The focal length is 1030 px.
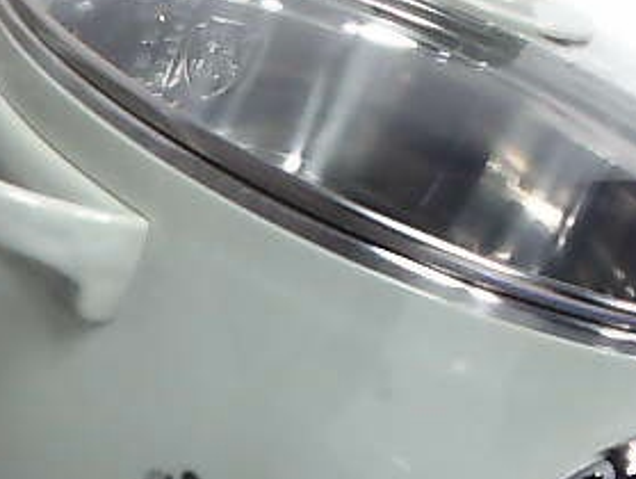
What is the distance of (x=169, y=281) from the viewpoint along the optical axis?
0.656 ft

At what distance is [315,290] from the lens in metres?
0.192

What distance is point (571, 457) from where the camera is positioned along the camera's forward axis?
0.208 m

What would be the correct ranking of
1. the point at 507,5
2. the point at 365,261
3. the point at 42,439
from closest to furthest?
the point at 365,261 < the point at 42,439 < the point at 507,5

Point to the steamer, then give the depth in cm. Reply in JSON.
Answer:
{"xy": [204, 366], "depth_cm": 20.2}

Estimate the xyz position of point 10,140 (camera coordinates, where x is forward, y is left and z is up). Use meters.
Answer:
(0.208, 0.063, 0.021)

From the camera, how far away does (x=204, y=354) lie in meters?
0.201

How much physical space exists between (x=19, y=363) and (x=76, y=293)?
1.22 inches

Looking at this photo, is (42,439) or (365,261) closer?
(365,261)

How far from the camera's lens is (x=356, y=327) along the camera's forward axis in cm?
19.3

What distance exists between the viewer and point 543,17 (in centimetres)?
27.1

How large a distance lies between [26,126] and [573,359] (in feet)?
0.381

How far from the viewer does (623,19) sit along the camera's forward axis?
3.513ft

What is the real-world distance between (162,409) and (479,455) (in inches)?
2.46

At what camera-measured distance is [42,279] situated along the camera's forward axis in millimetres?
215

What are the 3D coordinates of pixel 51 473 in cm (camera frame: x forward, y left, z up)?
(22.3, 5.9, -5.2)

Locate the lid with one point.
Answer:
(406, 92)

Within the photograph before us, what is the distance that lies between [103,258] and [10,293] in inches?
1.42
